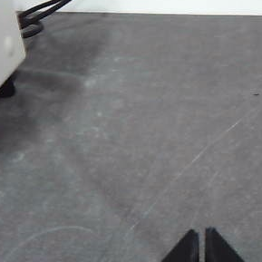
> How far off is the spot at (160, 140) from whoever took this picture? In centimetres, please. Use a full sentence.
Seen from the camera, the spot at (160, 140) lies at a depth of 37.3 centimetres.
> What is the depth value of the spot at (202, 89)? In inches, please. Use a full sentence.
Measured from the camera, the spot at (202, 89) is 17.9 inches away.
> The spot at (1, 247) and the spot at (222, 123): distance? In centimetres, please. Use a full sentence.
The spot at (1, 247) and the spot at (222, 123) sit about 21.8 centimetres from each other.
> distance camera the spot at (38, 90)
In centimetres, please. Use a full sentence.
The camera is separated from the spot at (38, 90) by 47.6 centimetres.
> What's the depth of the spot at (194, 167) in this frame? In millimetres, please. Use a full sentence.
Relative to the camera, the spot at (194, 167) sits at a depth of 336 millimetres.
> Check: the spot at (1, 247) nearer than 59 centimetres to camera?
Yes.
